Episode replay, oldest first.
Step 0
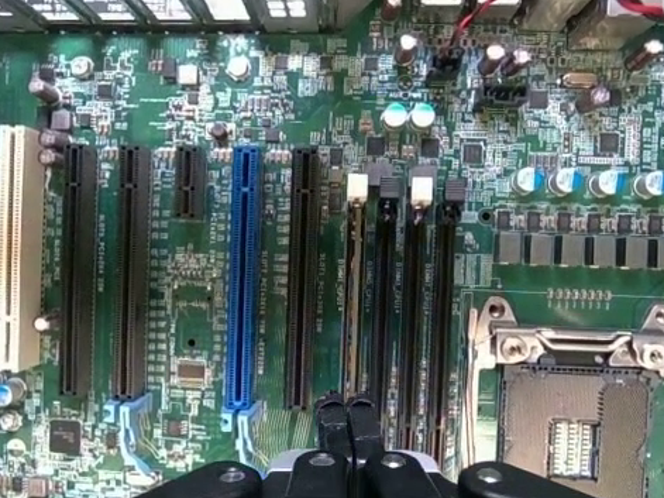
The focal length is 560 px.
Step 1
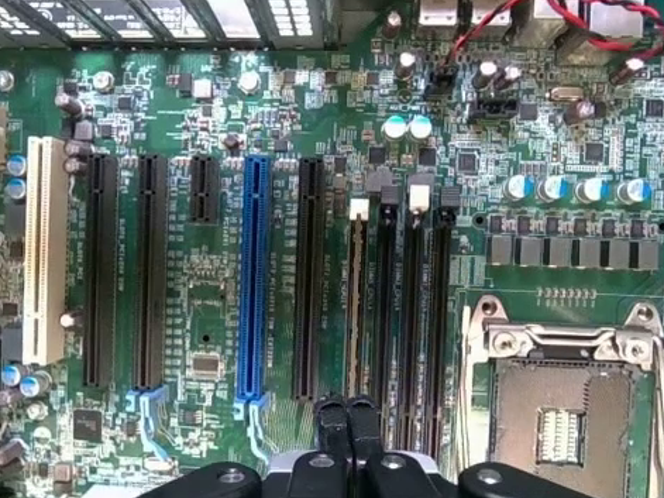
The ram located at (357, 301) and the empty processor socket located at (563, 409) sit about 3.4 in from each other.
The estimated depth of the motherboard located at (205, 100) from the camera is 8.5 in.
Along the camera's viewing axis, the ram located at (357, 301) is 8.2 in out.
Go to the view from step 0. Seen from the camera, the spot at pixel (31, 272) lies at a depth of 7.6 in.
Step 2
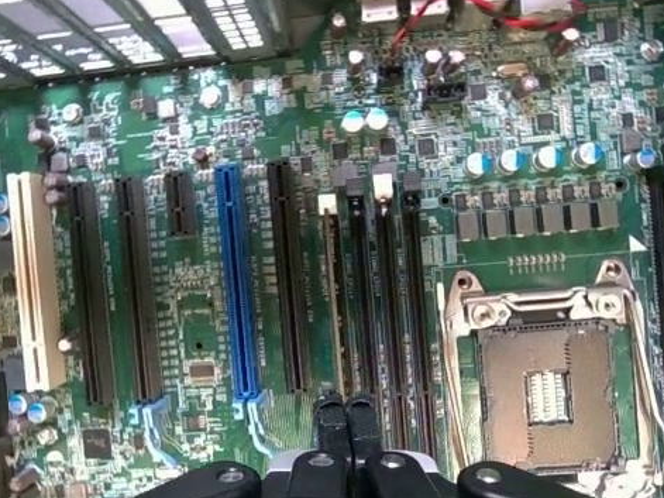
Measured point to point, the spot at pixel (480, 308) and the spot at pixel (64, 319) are 6.6 in apart.
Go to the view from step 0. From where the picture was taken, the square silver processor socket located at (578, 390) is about 7.6 in away.
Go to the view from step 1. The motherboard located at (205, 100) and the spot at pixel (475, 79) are 4.0 in apart.
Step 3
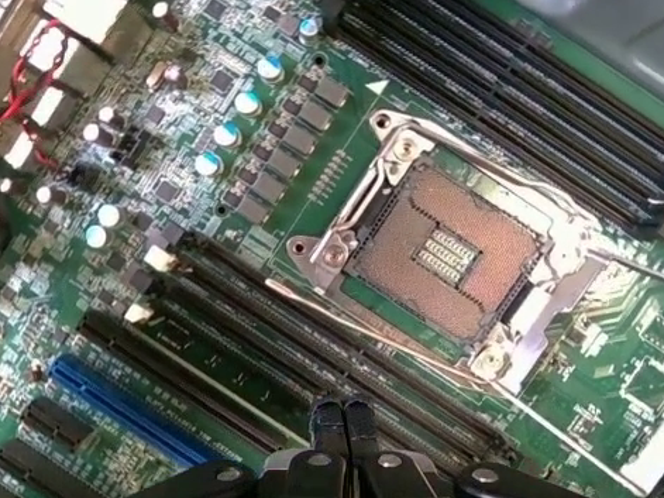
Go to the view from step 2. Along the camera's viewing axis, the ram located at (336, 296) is 8.6 in out.
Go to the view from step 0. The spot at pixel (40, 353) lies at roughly 7.9 in from the camera.
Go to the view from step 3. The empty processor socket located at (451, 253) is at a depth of 8.3 in.
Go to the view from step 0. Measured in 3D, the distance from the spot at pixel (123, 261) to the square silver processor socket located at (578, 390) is 6.5 in.
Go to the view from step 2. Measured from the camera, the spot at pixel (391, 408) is 8.6 in away.
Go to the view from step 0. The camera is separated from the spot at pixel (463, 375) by 7.7 in.
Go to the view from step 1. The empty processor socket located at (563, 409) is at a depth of 8.2 in.
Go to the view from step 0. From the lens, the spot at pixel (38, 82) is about 7.5 in away.
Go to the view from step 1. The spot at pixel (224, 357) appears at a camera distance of 8.5 in.
